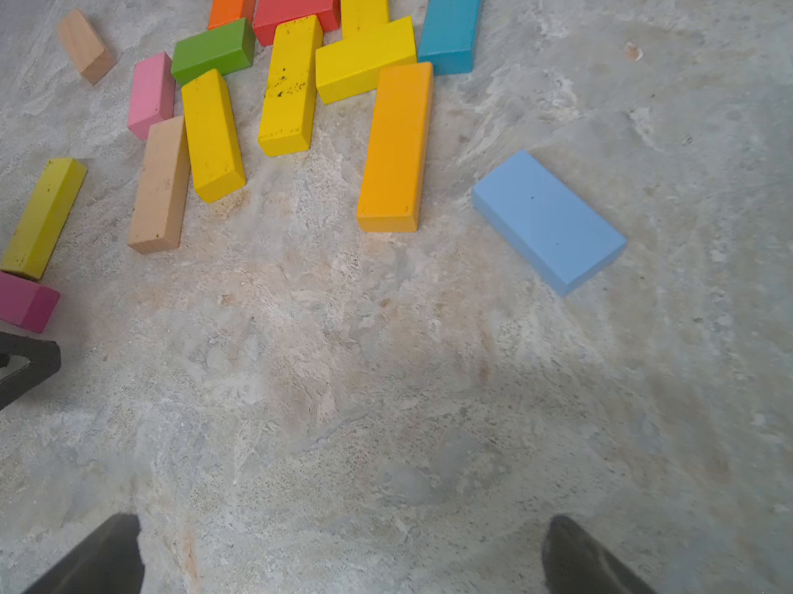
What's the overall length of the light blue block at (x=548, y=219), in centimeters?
6.2 centimeters
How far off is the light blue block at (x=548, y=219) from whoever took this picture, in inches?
7.0 inches
